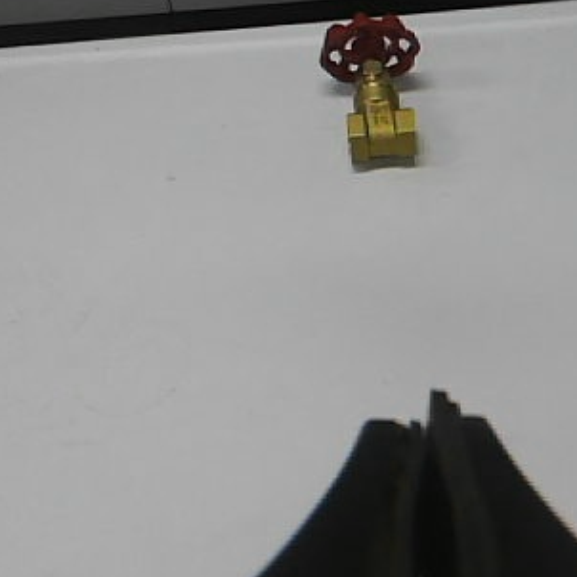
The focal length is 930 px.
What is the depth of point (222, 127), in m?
0.49
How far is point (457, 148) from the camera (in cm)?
48.0
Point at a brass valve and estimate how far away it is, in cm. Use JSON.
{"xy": [379, 127], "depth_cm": 45.9}
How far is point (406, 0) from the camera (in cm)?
55.4
